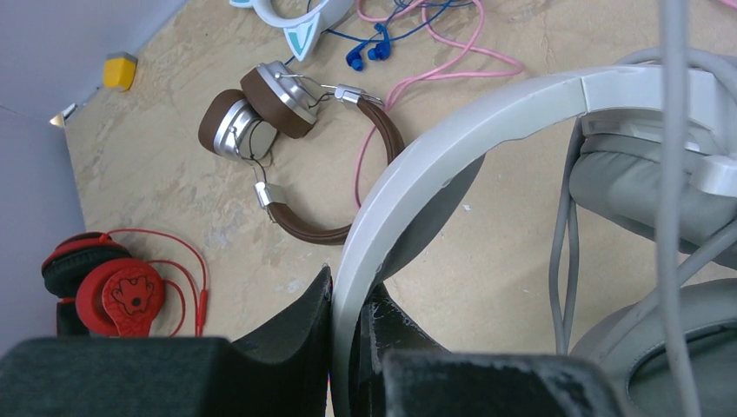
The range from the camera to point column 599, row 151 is 126 millimeters.
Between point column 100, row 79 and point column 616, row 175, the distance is 750 millimeters.
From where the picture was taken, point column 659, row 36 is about 290 millimeters away.
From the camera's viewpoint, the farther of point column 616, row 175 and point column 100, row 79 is point column 100, row 79.
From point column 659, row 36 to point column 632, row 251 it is 171 millimeters.
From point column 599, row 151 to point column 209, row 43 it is 518 millimeters.
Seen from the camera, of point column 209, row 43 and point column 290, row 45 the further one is point column 209, row 43.
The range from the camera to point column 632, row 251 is 277 millimeters.
